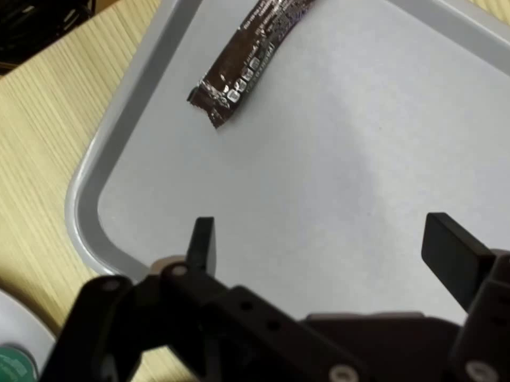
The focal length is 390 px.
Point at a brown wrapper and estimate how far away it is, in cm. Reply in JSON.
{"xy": [225, 86], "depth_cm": 26.3}
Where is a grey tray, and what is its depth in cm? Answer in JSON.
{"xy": [409, 117], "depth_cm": 28.0}
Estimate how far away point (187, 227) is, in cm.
31.3
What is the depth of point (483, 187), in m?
0.283
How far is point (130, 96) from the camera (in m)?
0.287
